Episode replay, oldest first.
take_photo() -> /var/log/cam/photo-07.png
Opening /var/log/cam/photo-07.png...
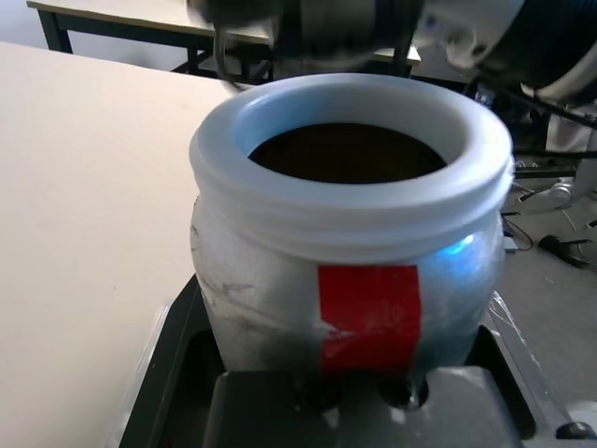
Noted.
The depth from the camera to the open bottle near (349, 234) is 0.055 m.
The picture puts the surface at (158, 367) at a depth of 0.075 m.
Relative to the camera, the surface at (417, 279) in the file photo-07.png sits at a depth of 0.061 m.
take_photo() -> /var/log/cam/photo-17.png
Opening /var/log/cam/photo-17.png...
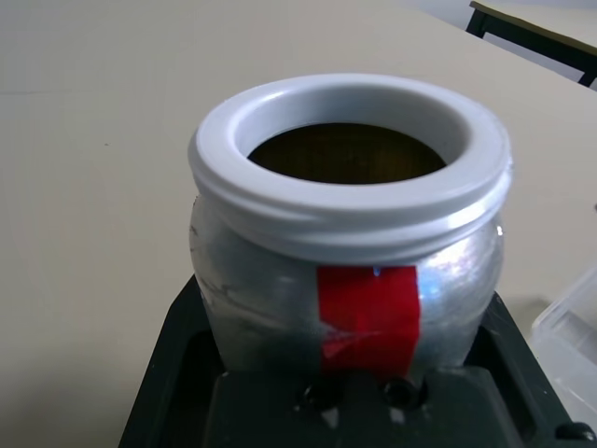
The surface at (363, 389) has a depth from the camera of 0.059 m.
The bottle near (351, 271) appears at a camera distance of 0.060 m.
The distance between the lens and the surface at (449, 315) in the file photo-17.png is 0.065 m.
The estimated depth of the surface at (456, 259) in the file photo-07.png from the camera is 0.062 m.
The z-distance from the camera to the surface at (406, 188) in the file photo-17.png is 0.059 m.
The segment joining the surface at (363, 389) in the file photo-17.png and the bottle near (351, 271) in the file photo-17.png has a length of 0.019 m.
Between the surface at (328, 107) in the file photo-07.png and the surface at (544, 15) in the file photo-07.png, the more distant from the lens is the surface at (544, 15) in the file photo-07.png.
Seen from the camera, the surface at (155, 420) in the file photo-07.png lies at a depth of 0.065 m.
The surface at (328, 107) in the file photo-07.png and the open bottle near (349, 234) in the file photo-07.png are 0.041 m apart.
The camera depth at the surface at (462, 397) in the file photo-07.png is 0.058 m.
